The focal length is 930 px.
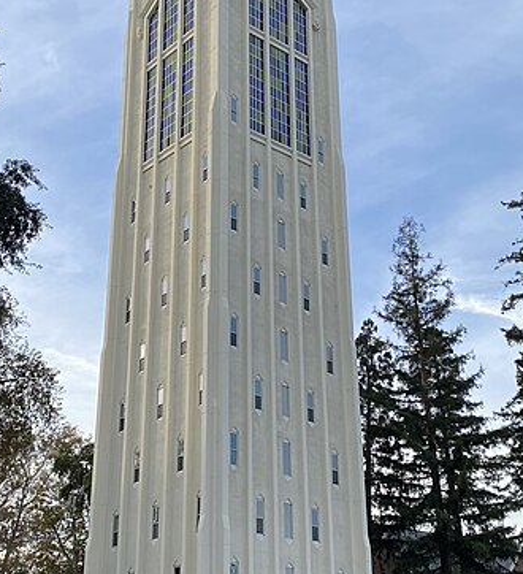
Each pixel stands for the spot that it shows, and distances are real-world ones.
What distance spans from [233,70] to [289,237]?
8.71 m

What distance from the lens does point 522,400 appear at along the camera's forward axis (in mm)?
49158

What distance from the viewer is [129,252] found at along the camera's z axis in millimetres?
46779

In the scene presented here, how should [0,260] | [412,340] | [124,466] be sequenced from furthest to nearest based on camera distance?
1. [412,340]
2. [124,466]
3. [0,260]

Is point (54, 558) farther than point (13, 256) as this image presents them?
Yes

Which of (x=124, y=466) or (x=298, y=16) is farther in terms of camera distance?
(x=298, y=16)

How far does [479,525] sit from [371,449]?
6352 mm

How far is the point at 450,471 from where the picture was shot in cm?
4605

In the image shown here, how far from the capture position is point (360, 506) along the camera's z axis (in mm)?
41923

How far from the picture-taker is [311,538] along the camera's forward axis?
1566 inches

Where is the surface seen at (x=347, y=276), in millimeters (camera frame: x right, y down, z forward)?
(4296, -520, 46574)

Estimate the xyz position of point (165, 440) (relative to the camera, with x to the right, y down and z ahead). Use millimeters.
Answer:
(-4145, 6599, 39999)

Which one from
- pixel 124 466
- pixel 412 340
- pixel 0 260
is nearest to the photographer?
pixel 0 260

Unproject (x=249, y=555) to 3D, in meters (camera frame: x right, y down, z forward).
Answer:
(-0.48, 10.62, 36.92)

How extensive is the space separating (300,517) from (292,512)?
1.31 ft

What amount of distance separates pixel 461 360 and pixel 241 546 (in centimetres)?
1734

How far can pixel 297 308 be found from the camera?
43488 mm

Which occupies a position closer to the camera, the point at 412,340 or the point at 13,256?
the point at 13,256

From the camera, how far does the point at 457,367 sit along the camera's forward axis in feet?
159

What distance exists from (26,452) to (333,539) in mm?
14025

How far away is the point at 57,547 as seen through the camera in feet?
160

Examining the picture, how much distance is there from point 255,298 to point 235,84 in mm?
10976

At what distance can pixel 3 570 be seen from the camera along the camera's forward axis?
4408 cm
